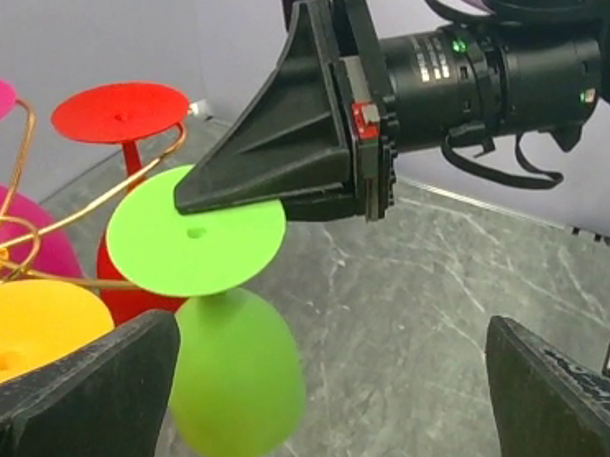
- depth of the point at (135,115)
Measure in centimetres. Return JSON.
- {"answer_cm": 37.6}
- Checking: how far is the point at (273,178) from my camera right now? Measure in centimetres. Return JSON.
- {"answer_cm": 28.2}
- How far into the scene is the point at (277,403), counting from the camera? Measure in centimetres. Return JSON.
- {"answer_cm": 35.8}
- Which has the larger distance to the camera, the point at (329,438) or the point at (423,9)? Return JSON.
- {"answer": "point at (423,9)"}
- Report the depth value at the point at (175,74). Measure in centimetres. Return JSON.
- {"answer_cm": 103.2}
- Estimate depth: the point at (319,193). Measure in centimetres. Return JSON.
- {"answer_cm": 29.5}
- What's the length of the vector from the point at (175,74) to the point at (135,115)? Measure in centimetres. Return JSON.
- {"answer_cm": 68.8}
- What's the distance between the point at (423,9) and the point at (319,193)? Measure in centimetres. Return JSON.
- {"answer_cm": 59.7}
